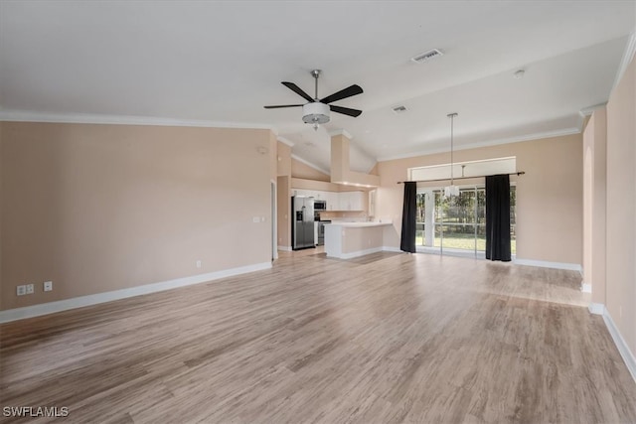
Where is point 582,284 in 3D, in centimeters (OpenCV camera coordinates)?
(456, 125, 453)

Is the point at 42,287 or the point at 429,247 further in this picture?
the point at 429,247

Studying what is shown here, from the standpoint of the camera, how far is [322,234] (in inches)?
398

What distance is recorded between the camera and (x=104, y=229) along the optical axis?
160 inches

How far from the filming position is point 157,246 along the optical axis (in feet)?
14.8

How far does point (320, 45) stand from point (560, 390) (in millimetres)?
3690

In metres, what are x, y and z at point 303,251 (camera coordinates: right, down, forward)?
(-0.48, 1.33, 8.77)

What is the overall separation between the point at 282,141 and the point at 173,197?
14.3 ft

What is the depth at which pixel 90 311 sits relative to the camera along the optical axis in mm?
3658

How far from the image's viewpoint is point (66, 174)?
149 inches

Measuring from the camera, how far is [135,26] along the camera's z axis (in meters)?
2.25

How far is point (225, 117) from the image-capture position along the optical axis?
16.2 ft

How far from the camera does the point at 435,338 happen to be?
2.82 metres

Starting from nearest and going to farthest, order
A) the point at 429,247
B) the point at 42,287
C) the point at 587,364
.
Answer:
the point at 587,364, the point at 42,287, the point at 429,247

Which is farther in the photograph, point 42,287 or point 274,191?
point 274,191

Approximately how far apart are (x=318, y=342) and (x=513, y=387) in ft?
5.46

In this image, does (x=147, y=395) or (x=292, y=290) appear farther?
(x=292, y=290)

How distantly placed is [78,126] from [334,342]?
472 centimetres

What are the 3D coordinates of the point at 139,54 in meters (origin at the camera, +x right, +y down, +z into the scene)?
(-1.80, -1.59, 2.65)

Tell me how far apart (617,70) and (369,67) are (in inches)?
142

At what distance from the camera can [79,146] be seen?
154 inches

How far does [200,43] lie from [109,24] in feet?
2.29

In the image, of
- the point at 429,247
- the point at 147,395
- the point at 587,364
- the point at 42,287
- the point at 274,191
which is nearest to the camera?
the point at 147,395
